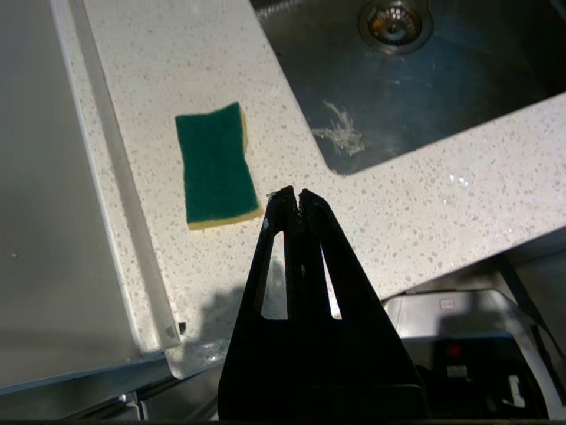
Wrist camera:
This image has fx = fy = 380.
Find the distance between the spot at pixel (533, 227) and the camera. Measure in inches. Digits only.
11.9
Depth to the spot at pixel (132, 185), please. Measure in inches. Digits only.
12.2
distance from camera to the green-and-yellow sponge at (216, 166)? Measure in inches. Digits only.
12.1
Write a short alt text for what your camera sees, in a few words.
Gripper above a speckled kitchen counter
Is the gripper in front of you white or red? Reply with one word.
Black
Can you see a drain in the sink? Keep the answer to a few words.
Yes, near the top.
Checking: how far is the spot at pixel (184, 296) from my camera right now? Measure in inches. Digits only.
11.4
